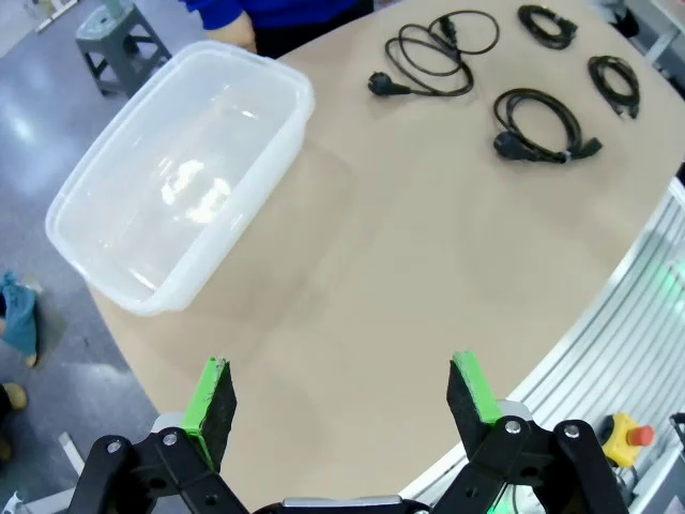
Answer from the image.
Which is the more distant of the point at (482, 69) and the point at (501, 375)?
The point at (482, 69) is further.

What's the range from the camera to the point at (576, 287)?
Around 47.6 centimetres.

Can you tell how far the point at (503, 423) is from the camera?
I'd estimate 9.3 centimetres.

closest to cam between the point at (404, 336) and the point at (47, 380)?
The point at (404, 336) is in front.

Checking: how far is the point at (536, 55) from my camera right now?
Roughly 59.7 centimetres from the viewpoint.

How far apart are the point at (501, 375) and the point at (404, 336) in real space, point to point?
Roughly 13.6 centimetres in a straight line.

